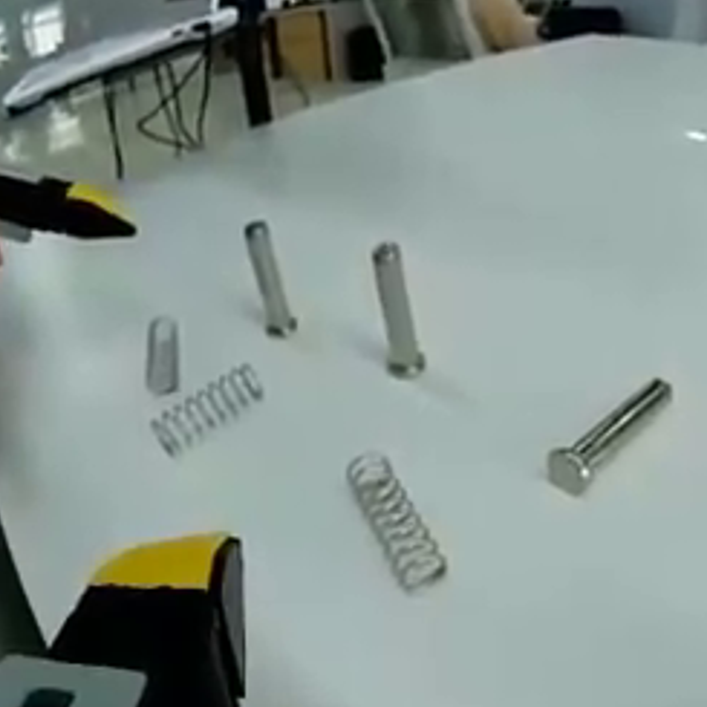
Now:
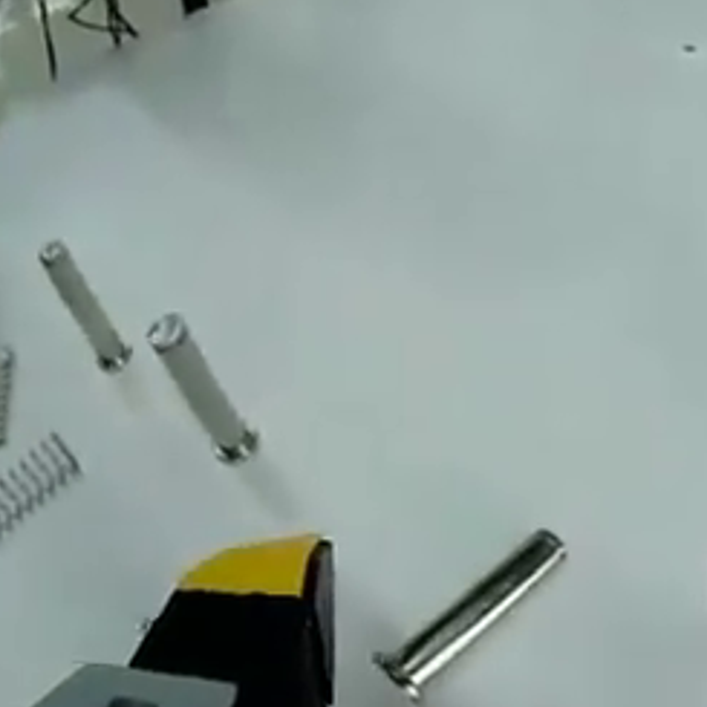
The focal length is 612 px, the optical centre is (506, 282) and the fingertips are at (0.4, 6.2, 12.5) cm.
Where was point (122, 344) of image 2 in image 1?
[290, 317]
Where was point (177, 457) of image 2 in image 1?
[352, 379]
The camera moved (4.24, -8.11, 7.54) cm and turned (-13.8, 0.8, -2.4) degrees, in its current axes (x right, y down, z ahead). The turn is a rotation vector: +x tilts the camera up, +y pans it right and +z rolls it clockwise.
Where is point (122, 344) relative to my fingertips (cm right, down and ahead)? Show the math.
Same point in image 1: (290, 317)
Lens distortion: large, but it has little effect on this depth
With the camera's turn undone = (290, 317) rotated by (13.8, -0.8, 2.4) degrees = (278, 159)
Shift in y = 159 - 344 = -185 px
Pixels from centre = 159 - 282 = -123 px
Depth = (focal length * move down - pixels from centre * move ahead) / shift = (612 * (-8.11) - (-123) * 7.54) / (-185) = (-4963.32 - (-927.42)) / (-185) = -4035.9 / (-185) = 21.8 cm
Right of the camera ~ -16.0 cm
Down from the camera ~ 2.6 cm
From the fingertips = (right, down, depth) - fingertips = (-16.0, 2.6, 21.8) - (0.4, 6.2, 12.5) = (-16.4, -3.6, 9.3) cm
Would closing now pinch that exact spot? no
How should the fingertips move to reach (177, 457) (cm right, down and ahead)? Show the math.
Same point in image 1: (352, 379)
Lens distortion: too large to triangulate
Estimated depth ~ 18.0 cm
Right of the camera ~ -11.2 cm
Down from the camera ~ 5.9 cm
From the fingertips = (right, down, depth) - fingertips = (-11.2, 5.9, 18.0) - (0.4, 6.2, 12.5) = (-11.6, -0.3, 5.5) cm
Would closing now pinch that exact spot? no
